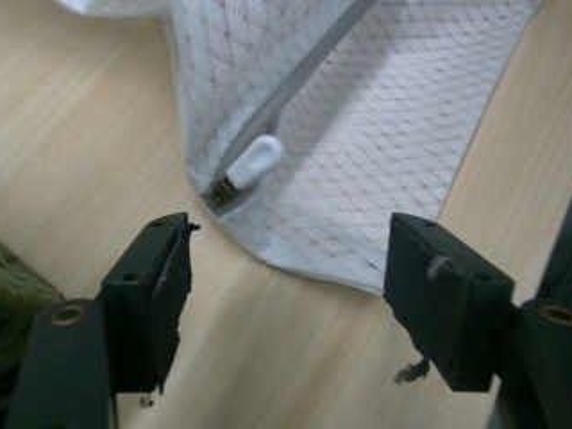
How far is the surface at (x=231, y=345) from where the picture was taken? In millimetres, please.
Somewhere near 128 millimetres.

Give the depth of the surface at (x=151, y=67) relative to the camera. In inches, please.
6.6 inches from the camera.

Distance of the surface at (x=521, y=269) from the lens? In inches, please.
Approximately 5.6 inches.

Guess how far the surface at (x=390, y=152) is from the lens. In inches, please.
The surface at (x=390, y=152) sits about 6.1 inches away.

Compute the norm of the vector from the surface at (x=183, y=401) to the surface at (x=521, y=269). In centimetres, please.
Somewhere around 12.4 centimetres.

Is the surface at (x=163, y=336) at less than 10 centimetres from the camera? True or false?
true

